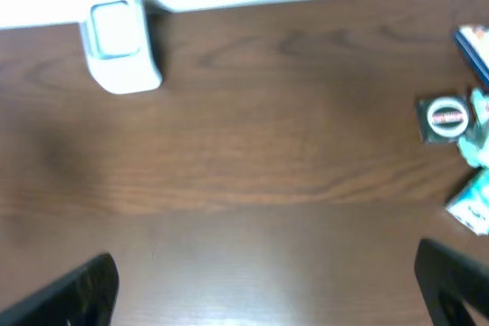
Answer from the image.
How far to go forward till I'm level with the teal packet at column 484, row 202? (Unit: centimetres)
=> 26.4
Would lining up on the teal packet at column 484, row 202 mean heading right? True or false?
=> true
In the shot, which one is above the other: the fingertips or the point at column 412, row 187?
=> the point at column 412, row 187
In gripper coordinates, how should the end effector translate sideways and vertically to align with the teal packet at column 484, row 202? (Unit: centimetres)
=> 30.3 right; 14.1 down
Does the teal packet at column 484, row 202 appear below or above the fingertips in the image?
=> above
